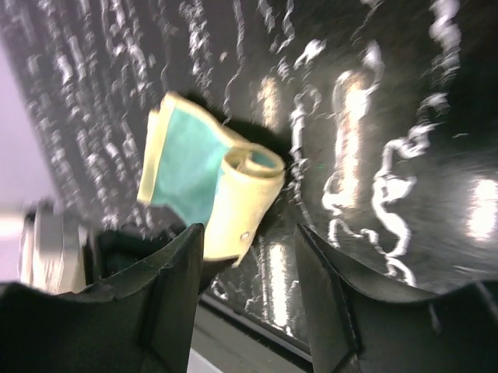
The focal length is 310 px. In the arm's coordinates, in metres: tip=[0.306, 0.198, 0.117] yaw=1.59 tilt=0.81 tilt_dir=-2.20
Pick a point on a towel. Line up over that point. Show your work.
Towel: at (220, 180)
Spot straight below the gripper: (343, 169)
Gap right in the picture ≈ -0.074 m
Gap up in the picture ≈ -0.011 m
Picture right, in the arm's axes = (cos(yaw), sin(yaw)) = (cos(1.59), sin(1.59)) = (-0.019, 1.000)
Picture up, in the arm's axes = (-sin(yaw), cos(yaw)) = (-1.000, -0.019)
Move = gap right * picture right + gap up * picture up = -0.074 * (-0.019, 1.000) + (-0.011) * (-1.000, -0.019) = (0.012, -0.074) m
Goal = tip + move = (0.306, 0.198) + (0.012, -0.074) = (0.318, 0.124) m
Length of the move = sqrt(0.012^2 + (-0.074)^2) = 0.075 m
Lined up to begin with (within 0.02 m)? 0.075 >= 0.02, so no
